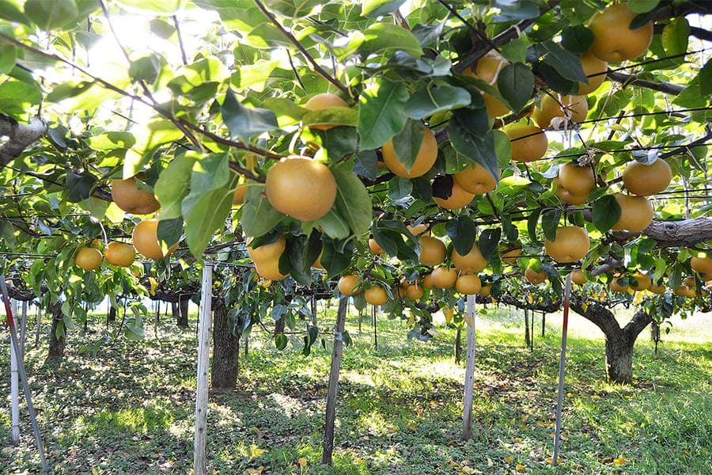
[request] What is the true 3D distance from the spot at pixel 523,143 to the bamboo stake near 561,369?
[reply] ~3591 millimeters.
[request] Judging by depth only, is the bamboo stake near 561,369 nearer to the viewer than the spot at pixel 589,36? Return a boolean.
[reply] False
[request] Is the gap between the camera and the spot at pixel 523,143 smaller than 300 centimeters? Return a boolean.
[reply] True
